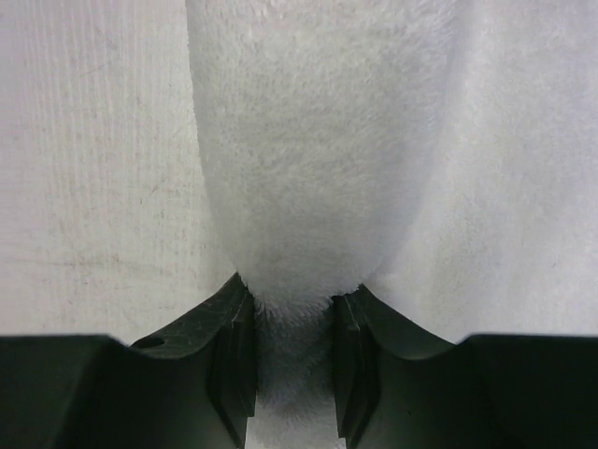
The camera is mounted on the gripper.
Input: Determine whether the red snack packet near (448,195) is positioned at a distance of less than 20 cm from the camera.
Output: red snack packet not found
Input: At which pixel can you see the towel, and how far away, in cm?
Output: (308,140), 9.1 cm
Input: Compute the depth of point (363,191) in camera coordinates. In cm, please. Leave out the unit.
Output: 9.7
